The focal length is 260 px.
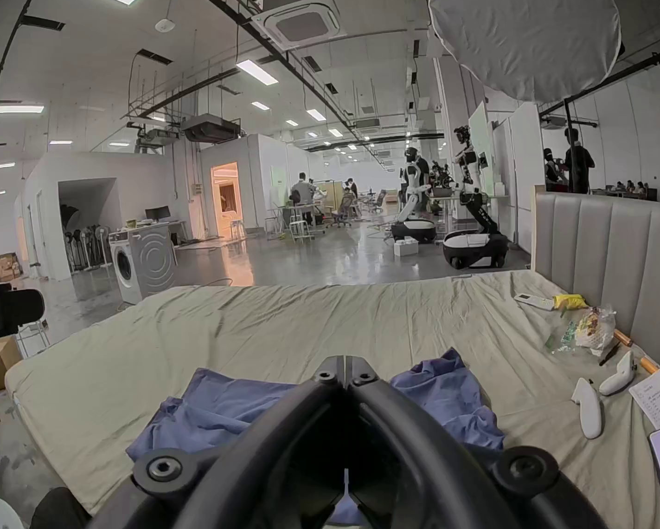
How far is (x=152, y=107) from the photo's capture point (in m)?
4.745

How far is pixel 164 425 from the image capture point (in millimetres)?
408

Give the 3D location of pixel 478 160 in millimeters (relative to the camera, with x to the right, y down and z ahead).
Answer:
(1487, -1031, 2226)

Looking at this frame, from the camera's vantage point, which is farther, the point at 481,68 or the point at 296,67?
the point at 296,67

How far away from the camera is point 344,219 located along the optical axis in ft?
22.521

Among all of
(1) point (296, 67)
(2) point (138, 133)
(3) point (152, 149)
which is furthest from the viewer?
(3) point (152, 149)

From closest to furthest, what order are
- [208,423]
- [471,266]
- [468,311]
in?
1. [208,423]
2. [468,311]
3. [471,266]

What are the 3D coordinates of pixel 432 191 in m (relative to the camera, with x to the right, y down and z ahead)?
(1.500, -1.059, 3.563)

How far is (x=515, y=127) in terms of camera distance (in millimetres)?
2361

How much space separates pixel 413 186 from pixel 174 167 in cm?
692.2

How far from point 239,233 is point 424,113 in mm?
6208

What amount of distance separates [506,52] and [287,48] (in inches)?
140.02

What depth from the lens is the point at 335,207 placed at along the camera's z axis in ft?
22.792

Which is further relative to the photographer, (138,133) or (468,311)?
(138,133)

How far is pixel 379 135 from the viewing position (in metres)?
7.002

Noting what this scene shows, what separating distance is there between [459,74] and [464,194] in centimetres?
443.2

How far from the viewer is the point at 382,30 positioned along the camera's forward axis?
4.646m

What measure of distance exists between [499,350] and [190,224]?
26.248 ft

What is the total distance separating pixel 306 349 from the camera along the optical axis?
2.284 feet

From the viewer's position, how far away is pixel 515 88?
0.806 m

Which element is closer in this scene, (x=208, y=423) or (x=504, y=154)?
(x=208, y=423)

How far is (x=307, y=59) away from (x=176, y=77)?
3.796 m

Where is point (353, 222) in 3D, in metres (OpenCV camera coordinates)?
(0.605, -1.104, 6.812)
